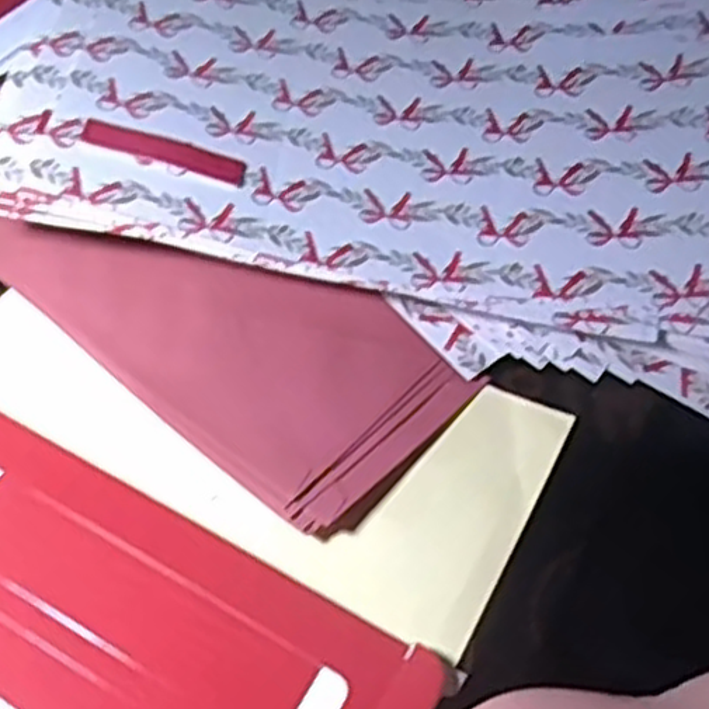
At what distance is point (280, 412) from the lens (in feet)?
1.069

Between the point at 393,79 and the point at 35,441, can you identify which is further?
the point at 393,79

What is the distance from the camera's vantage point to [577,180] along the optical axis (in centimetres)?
36.8

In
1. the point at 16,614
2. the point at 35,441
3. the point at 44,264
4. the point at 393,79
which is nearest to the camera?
the point at 16,614

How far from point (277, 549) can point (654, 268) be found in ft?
0.554

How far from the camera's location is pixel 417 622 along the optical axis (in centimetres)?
29.3

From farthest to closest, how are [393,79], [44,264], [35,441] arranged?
[393,79], [44,264], [35,441]

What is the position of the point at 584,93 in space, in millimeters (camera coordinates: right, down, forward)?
(96, -109, 390)

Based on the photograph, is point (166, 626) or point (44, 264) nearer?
point (166, 626)

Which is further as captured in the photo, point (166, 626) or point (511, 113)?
point (511, 113)

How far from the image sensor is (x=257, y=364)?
0.337 meters

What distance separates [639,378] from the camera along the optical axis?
345 mm

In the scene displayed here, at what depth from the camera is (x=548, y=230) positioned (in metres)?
0.355

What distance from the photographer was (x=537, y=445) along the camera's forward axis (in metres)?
0.336

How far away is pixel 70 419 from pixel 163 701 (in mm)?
106

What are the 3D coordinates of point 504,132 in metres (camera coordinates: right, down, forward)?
(0.061, -0.091, 0.382)

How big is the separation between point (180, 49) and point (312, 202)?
92 mm

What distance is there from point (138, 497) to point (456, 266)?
0.142m

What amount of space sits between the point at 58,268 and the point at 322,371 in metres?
0.111

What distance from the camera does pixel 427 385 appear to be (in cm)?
34.4

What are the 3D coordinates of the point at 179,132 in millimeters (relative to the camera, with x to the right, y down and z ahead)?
(-67, -85, 352)

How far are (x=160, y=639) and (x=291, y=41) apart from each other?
0.252m

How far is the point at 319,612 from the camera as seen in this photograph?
29.2 cm
